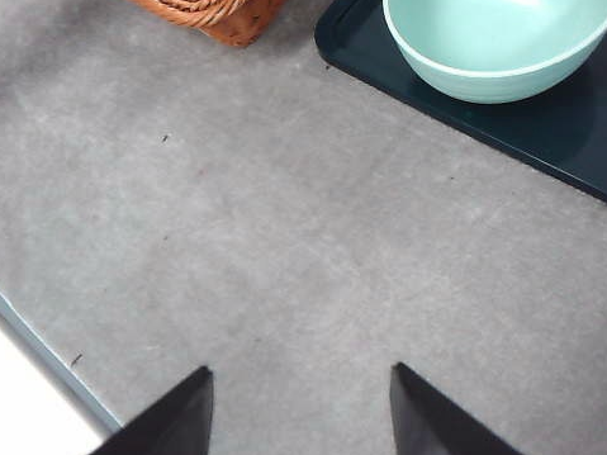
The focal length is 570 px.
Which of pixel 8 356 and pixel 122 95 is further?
pixel 122 95

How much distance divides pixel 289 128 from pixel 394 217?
9.7 cm

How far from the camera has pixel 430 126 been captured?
1.142 ft

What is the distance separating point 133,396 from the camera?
327 mm

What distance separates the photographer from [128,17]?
18.15 inches

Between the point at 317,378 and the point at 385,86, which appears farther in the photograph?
the point at 385,86

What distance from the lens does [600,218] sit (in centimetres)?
29.7

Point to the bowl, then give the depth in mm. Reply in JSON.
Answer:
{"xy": [504, 14], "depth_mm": 355}

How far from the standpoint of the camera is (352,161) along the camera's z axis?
13.82 inches

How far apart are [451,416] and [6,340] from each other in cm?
35.2

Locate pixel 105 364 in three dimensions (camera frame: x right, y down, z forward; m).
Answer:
(-0.119, 0.082, 0.341)

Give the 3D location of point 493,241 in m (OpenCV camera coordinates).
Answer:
(0.102, 0.008, 0.307)

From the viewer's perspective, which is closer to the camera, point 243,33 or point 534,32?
point 534,32

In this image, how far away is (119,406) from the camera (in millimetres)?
327

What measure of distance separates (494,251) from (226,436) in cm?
17.4

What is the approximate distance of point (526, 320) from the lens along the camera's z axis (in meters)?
0.286

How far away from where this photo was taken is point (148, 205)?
38.0 centimetres

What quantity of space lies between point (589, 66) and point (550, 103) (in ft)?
0.105
